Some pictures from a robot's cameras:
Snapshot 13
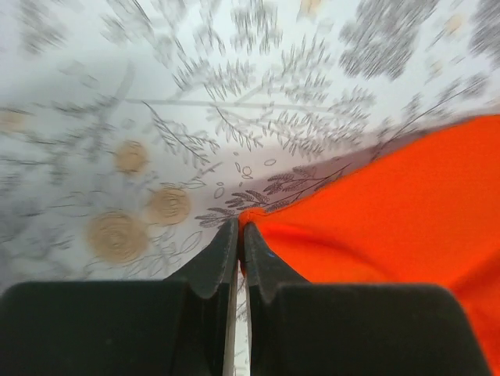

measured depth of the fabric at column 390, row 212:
23.1 centimetres.
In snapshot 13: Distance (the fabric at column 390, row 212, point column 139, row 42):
20.6 centimetres.
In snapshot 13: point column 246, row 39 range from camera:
17.9 centimetres.
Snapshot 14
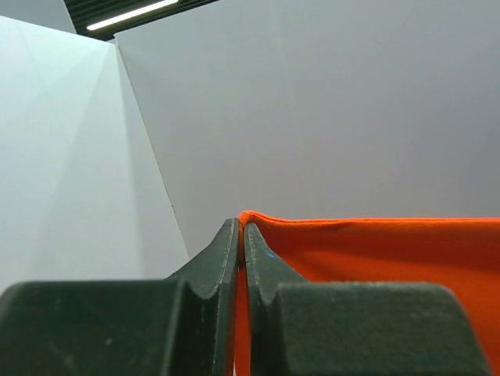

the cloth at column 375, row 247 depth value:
14.2 centimetres.
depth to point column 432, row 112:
74.8 centimetres.
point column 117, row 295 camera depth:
3.3 centimetres.
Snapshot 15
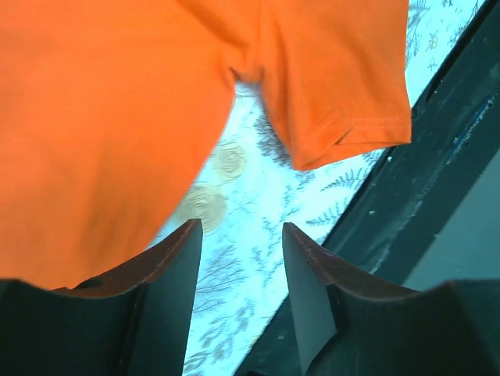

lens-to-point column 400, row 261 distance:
31.6 centimetres.
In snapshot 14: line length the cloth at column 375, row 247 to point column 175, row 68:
74.9 centimetres.
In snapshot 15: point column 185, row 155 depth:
20.3 centimetres.
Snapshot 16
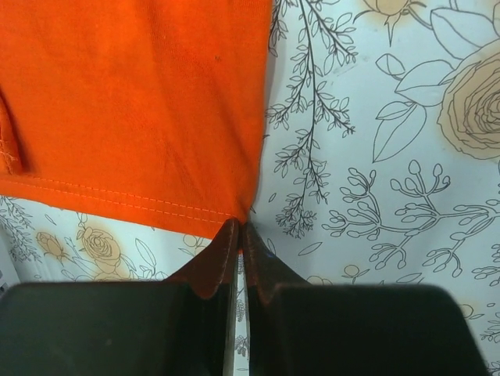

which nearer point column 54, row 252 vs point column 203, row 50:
Point column 203, row 50.
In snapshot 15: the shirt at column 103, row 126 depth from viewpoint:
18.1 centimetres.
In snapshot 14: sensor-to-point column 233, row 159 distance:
82.7 centimetres.
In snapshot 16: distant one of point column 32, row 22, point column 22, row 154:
Point column 22, row 154.
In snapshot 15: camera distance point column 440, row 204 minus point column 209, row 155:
10.5 centimetres.
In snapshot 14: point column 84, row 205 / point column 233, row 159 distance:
39.3 centimetres.
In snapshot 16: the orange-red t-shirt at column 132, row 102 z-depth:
13.4 centimetres.
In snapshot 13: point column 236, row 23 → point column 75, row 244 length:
17.1 centimetres.
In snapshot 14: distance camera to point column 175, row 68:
77.0 centimetres.
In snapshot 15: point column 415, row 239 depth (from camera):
31.4 centimetres.
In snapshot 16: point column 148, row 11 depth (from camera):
11.5 centimetres.
